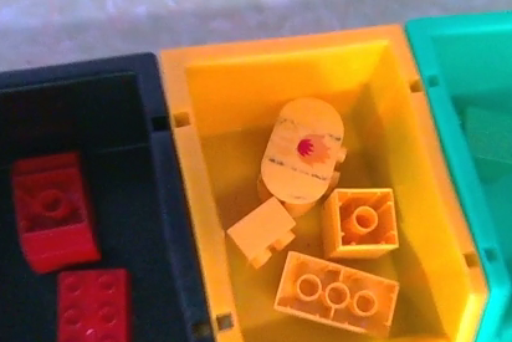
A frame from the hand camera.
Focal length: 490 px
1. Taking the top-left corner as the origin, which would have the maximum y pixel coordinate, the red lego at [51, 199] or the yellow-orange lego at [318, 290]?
the yellow-orange lego
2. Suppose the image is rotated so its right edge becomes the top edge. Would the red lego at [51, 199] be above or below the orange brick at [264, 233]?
below
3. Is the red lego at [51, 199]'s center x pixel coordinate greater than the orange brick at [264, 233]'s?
no
